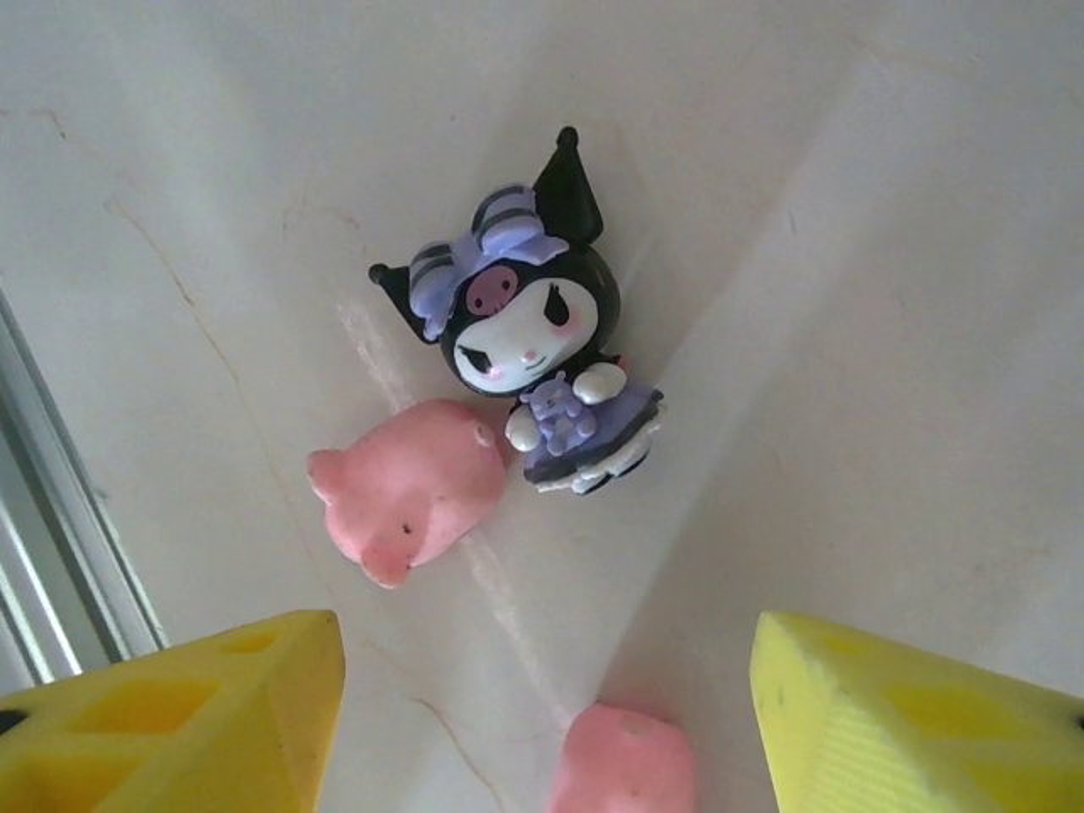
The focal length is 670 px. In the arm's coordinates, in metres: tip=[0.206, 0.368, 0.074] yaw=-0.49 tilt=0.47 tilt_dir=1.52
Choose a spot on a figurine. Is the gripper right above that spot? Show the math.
Figurine: pixel (517, 300)
Where the gripper would land: (600, 541)
Error right in the image ~ -0.012 m
Error up in the image ~ 0.052 m
Image right, in the arm's axes = (cos(yaw), sin(yaw)) = (cos(-0.49), sin(-0.49)) = (0.882, -0.471)
Image up, in the arm's axes = (-sin(yaw), cos(yaw)) = (0.471, 0.882)
Move = error right * image right + error up * image up = -0.012 * (0.882, -0.471) + 0.052 * (0.471, 0.882) = (0.014, 0.052) m
New position = tip + move = (0.206, 0.368) + (0.014, 0.052) = (0.220, 0.420) m
Length of the move = sqrt(0.014**2 + 0.052**2) = 0.054 m
Lined up (within 0.02 m)? 0.054 >= 0.02, so no
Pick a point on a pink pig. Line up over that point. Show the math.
Pink pig: pixel (419, 481)
Where the gripper would land: (600, 541)
Error right in the image ~ -0.034 m
Error up in the image ~ 0.016 m
Image right, in the arm's axes = (cos(yaw), sin(yaw)) = (cos(-0.49), sin(-0.49)) = (0.882, -0.471)
Image up, in the arm's axes = (-sin(yaw), cos(yaw)) = (0.471, 0.882)
Move = error right * image right + error up * image up = -0.034 * (0.882, -0.471) + 0.016 * (0.471, 0.882) = (-0.022, 0.030) m
New position = tip + move = (0.206, 0.368) + (-0.022, 0.030) = (0.184, 0.398) m
Length of the move = sqrt((-0.022)**2 + 0.030**2) = 0.037 m
Lined up before the move (within 0.02 m)? 0.037 >= 0.02, so no
